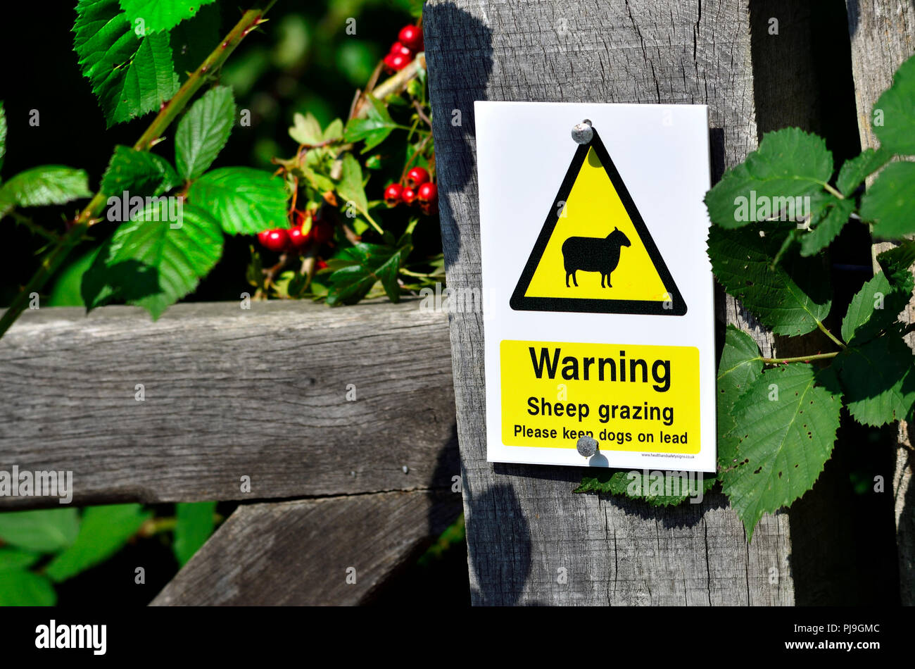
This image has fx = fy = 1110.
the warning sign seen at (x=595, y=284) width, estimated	121 mm
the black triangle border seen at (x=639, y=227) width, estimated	82 mm
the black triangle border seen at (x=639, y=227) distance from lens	529 mm
